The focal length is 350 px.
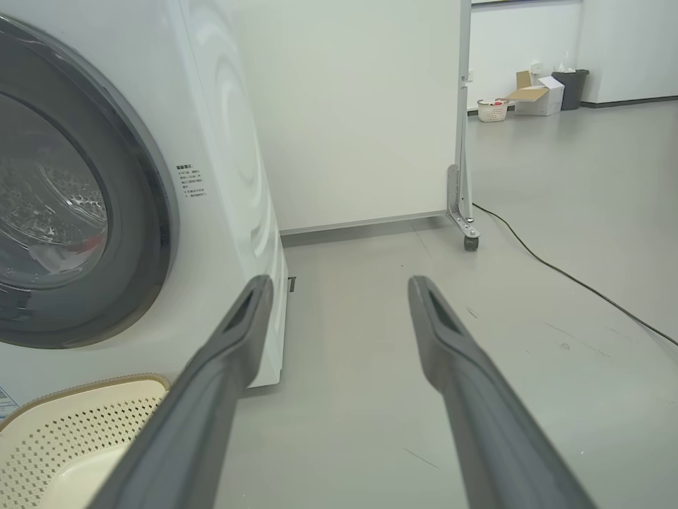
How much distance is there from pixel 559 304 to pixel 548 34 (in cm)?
308.1

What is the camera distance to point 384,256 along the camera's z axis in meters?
1.17

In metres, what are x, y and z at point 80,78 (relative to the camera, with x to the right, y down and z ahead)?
(-0.277, -0.189, 0.375)

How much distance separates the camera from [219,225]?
1.665 feet

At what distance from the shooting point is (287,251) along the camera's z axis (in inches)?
49.70

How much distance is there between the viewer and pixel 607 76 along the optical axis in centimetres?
289.7

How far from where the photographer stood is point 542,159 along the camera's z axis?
1.95 m

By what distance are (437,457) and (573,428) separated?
0.24m

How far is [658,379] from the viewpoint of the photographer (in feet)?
2.13

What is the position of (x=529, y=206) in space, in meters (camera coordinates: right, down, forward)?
(0.747, -0.189, 1.421)

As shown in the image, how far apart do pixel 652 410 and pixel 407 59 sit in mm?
970

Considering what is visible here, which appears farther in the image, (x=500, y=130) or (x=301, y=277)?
(x=500, y=130)

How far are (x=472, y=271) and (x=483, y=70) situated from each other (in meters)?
2.74

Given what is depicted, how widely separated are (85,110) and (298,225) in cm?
84.1

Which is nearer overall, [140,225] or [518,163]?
[140,225]

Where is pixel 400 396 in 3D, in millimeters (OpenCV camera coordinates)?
(118, 274, 668)

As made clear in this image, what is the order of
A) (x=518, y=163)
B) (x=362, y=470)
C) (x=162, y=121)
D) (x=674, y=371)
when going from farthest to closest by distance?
(x=518, y=163), (x=674, y=371), (x=362, y=470), (x=162, y=121)

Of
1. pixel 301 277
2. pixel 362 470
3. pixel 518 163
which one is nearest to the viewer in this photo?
pixel 362 470

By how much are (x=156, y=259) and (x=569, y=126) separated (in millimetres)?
2944

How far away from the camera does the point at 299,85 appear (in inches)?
39.63

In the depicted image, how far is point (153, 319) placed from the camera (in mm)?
566

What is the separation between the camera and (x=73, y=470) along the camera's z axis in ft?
1.85

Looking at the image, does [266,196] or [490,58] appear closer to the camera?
[266,196]
